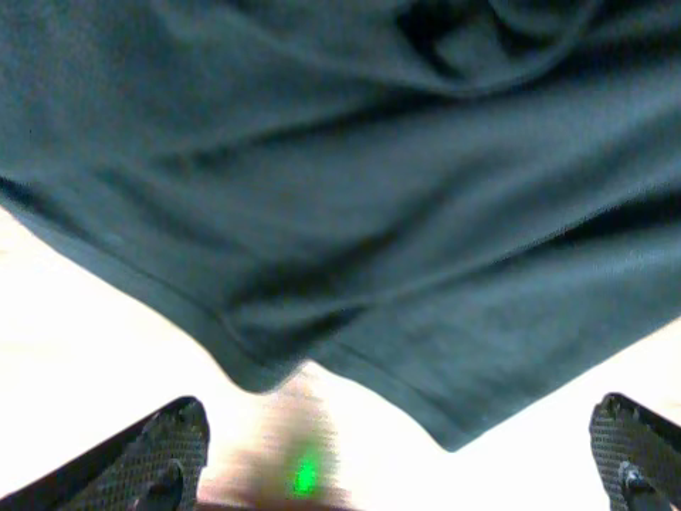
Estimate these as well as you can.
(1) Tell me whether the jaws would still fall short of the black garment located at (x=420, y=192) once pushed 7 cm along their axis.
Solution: Yes
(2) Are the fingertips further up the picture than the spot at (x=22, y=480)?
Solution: Yes
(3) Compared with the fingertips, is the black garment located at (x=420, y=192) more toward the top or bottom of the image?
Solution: Top
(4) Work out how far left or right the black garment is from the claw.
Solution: Right by 0.9 cm
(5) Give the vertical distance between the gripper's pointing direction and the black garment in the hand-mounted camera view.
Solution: Up by 0.7 cm
